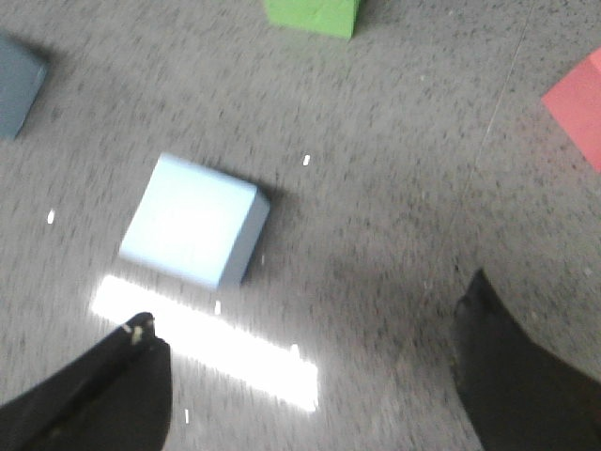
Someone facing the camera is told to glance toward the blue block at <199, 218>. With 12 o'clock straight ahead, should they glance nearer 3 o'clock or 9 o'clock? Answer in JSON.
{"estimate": "3 o'clock"}
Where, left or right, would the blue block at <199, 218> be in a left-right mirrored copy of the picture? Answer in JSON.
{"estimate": "right"}
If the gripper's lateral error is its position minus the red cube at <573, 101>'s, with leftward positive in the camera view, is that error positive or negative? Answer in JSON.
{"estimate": "positive"}
